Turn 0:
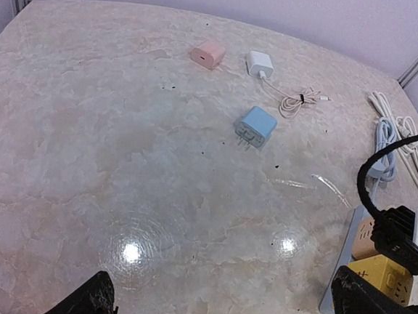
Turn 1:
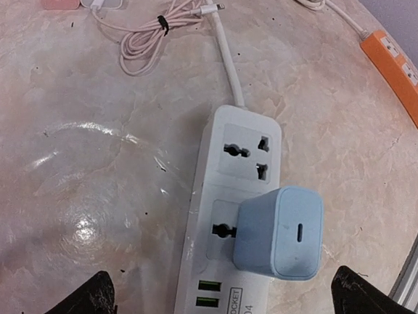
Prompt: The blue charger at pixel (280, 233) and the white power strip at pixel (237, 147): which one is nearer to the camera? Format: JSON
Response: {"result": "blue charger"}

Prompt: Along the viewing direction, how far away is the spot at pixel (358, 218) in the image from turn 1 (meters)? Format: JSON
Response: {"result_m": 0.203}

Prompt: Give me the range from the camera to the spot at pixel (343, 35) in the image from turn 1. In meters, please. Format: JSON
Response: {"result_m": 0.299}

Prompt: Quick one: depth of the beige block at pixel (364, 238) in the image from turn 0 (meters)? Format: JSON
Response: {"result_m": 0.248}

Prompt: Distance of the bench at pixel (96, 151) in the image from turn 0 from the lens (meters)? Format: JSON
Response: {"result_m": 0.278}

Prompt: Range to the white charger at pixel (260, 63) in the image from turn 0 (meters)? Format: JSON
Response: {"result_m": 0.414}

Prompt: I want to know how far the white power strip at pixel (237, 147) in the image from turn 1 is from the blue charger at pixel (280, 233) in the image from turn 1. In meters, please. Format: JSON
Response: {"result_m": 0.069}

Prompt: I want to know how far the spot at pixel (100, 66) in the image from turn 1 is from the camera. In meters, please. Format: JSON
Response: {"result_m": 0.186}

